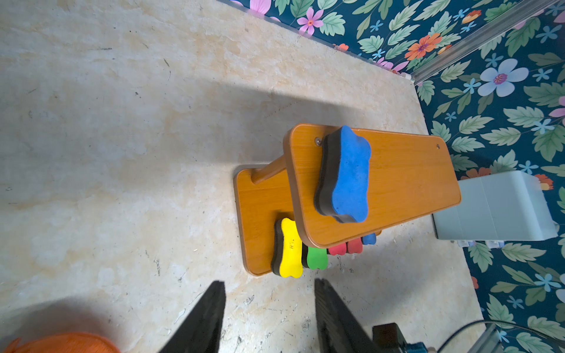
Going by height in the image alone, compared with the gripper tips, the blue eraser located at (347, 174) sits higher.
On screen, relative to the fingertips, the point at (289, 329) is lower.
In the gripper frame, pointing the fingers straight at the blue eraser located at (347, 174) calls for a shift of 58 millimetres to the right and 21 millimetres up.
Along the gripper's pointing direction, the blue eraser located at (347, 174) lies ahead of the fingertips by 75 millimetres.
